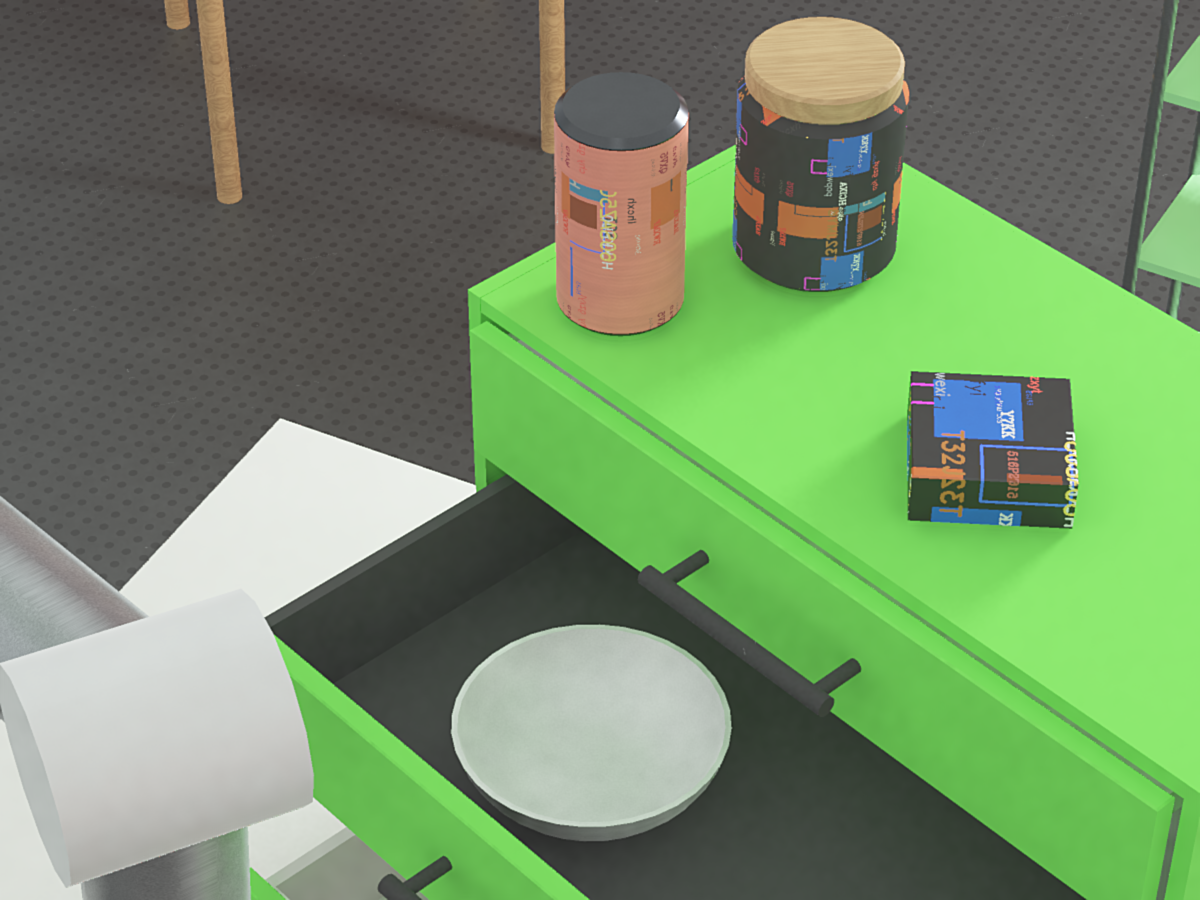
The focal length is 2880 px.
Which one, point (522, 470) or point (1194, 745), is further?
point (522, 470)

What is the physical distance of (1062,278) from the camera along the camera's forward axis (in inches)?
59.39

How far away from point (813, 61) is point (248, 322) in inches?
67.75

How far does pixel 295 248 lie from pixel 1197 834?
2.078 metres

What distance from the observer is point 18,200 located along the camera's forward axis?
3.268 meters

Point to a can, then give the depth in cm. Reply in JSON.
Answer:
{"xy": [620, 202], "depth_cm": 141.2}

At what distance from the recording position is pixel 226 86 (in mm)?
3166

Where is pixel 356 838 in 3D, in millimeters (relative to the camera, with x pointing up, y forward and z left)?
(-220, 1634, 138)

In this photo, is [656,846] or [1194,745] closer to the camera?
[1194,745]

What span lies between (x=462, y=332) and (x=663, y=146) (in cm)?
169.4

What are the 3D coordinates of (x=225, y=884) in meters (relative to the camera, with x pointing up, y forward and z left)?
(-0.182, 1.208, 0.157)

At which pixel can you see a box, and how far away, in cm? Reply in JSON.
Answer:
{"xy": [991, 450], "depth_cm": 135.9}

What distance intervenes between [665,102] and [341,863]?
1.624 feet

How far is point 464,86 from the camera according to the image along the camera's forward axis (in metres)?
3.445

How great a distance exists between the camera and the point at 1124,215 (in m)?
3.245

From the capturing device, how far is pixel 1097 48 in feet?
11.507

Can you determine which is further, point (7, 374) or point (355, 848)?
point (7, 374)

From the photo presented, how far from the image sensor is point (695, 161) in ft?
10.911

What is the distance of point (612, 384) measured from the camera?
144.2 cm
